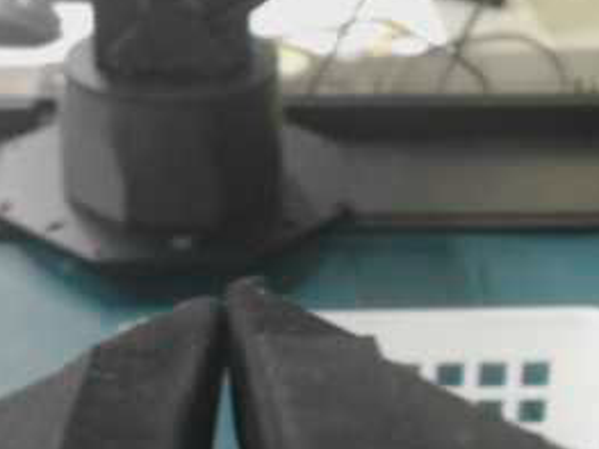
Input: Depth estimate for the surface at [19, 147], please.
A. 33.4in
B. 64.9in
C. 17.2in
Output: A. 33.4in
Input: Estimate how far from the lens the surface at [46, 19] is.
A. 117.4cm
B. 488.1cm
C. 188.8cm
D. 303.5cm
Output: A. 117.4cm
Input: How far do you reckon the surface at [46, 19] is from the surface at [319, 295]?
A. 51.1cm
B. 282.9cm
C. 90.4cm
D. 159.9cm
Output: A. 51.1cm
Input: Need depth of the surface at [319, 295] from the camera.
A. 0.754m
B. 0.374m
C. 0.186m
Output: A. 0.754m
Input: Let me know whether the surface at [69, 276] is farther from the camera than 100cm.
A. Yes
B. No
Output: B. No
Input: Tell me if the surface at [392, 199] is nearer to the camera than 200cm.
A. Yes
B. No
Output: A. Yes
